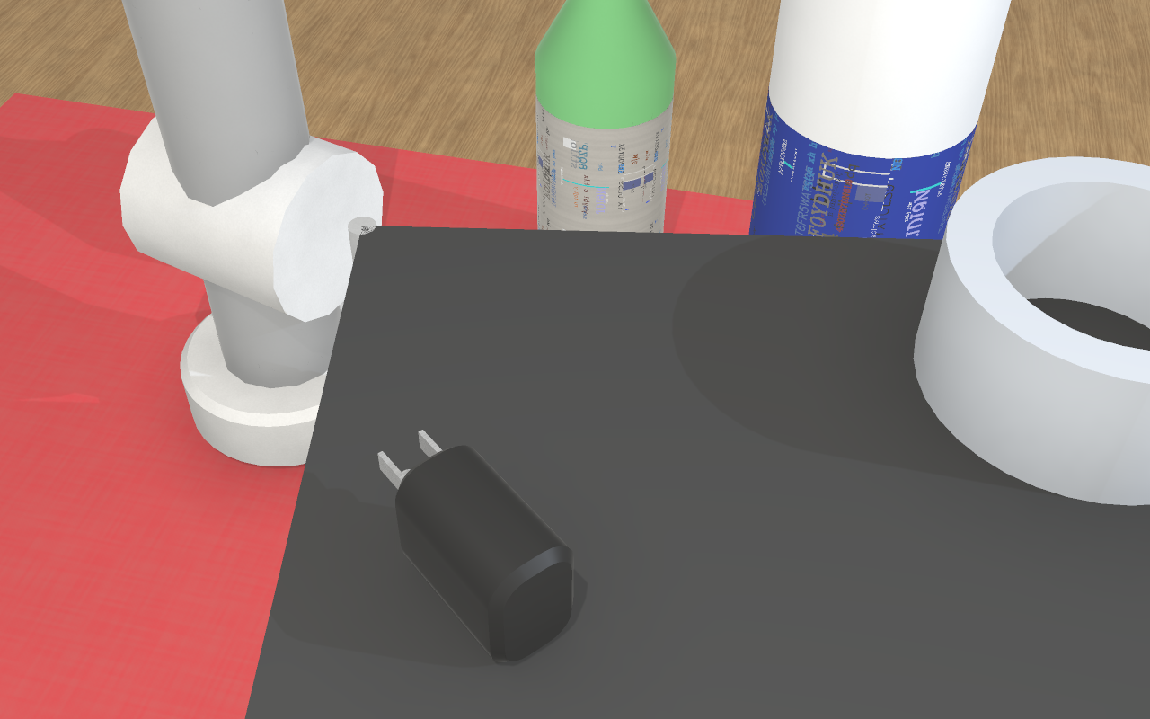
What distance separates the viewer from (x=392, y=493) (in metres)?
0.357

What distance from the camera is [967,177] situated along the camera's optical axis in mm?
2031

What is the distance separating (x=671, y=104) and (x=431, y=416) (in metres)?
0.280

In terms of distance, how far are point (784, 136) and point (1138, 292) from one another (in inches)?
6.49

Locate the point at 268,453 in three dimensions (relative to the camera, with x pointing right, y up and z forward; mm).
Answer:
(-140, -43, 573)

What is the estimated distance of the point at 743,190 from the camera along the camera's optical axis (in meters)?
1.998

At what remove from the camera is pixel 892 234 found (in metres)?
0.527

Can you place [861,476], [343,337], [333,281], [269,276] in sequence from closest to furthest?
1. [861,476]
2. [343,337]
3. [269,276]
4. [333,281]

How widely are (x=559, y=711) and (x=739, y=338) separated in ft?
0.479

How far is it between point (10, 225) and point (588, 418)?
18.68 inches

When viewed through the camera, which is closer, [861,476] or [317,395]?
[861,476]

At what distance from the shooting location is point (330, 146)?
1.692 ft

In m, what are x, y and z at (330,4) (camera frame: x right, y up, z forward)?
(-0.472, 0.686, 2.416)

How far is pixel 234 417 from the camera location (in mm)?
562

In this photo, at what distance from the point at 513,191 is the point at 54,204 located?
0.266 meters

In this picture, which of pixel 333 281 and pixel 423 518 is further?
pixel 333 281

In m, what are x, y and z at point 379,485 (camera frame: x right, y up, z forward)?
(-0.056, -0.036, 0.359)

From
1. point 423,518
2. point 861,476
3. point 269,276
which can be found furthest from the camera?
point 269,276

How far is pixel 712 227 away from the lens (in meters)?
0.716

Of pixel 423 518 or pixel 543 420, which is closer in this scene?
pixel 423 518

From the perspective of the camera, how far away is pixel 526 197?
2.411ft

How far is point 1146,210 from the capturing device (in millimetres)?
388

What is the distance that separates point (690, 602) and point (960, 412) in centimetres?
10.3
